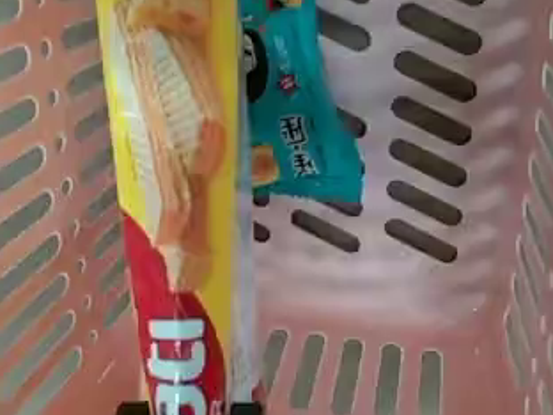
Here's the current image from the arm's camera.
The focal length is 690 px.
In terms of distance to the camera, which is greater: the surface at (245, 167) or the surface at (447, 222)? The surface at (447, 222) is more distant.
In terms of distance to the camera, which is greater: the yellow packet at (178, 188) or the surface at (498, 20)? The surface at (498, 20) is more distant.
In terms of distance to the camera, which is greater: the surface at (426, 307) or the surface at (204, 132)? The surface at (426, 307) is more distant.
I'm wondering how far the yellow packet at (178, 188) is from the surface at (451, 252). Approximately 20.8 centimetres.
